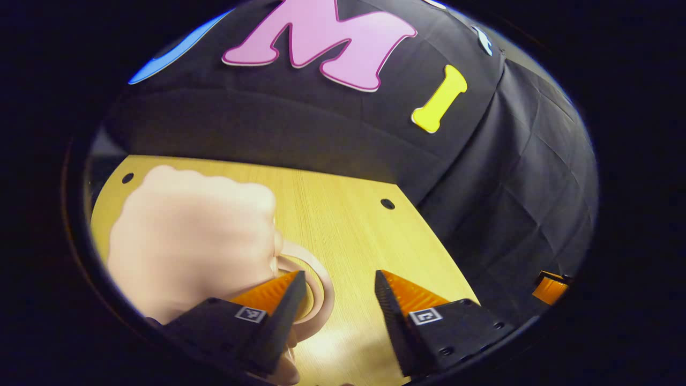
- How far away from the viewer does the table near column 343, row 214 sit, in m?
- Roughly 0.413 m
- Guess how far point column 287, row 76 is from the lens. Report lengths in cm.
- Roughly 23.8 cm
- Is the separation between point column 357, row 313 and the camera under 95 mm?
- No
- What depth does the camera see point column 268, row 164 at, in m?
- Roughly 0.413 m
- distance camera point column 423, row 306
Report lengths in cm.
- Roughly 7.0 cm
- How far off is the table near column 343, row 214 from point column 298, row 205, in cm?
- Roughly 11.2 cm
